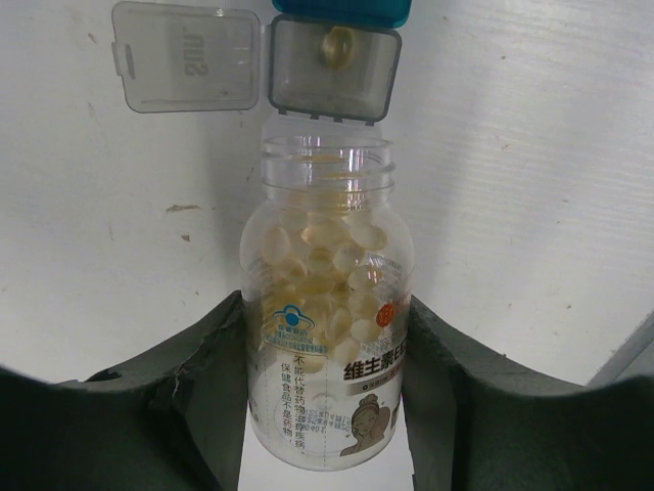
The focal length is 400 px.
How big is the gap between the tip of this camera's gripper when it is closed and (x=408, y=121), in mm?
72

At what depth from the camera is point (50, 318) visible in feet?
0.757

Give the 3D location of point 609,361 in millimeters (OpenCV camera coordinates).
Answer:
(158, 63, 223)

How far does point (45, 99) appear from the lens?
0.153m

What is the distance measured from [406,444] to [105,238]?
241 mm

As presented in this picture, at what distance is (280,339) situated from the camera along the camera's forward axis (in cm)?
10.3

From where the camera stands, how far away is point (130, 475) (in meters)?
0.061

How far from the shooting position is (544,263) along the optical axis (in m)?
0.185

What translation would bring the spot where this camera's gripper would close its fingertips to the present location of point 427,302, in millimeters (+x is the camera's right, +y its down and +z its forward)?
(51, 9, 54)

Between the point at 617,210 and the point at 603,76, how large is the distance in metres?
0.059

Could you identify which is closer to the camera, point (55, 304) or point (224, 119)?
point (224, 119)

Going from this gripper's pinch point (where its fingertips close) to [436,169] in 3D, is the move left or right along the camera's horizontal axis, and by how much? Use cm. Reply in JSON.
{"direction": "right", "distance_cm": 4.4}

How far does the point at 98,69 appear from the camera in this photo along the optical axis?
0.145 metres

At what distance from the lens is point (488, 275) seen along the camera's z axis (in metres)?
0.191

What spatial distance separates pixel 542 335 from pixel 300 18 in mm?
193

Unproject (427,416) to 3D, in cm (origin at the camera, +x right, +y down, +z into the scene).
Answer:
(2.4, 4.0, 9.7)

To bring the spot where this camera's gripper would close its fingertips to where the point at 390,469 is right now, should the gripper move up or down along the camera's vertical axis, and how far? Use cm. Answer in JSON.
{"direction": "down", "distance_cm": 15.6}

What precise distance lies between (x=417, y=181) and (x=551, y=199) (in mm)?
57

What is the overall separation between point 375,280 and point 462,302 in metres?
0.118

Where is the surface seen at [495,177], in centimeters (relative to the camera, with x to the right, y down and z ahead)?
(6.7, -2.9, 16.1)

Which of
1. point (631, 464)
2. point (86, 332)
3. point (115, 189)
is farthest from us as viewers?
point (86, 332)

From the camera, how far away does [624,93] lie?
0.455 ft

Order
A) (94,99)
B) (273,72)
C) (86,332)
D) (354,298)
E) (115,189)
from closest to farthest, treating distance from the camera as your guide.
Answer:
(354,298), (273,72), (94,99), (115,189), (86,332)

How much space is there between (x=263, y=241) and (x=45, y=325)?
0.206 m

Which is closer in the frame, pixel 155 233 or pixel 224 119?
pixel 224 119

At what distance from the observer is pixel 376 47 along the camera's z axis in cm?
11.6
